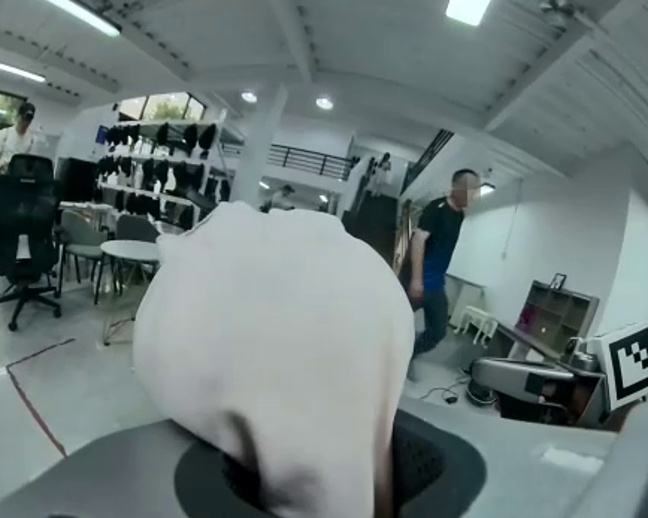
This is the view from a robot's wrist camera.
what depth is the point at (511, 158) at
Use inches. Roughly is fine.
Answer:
98
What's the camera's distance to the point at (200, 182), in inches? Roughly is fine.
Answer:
80
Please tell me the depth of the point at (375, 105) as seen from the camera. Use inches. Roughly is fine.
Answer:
91
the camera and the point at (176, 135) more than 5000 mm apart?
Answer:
No.
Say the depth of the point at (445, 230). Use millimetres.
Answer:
1435
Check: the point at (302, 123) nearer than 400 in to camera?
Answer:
Yes.
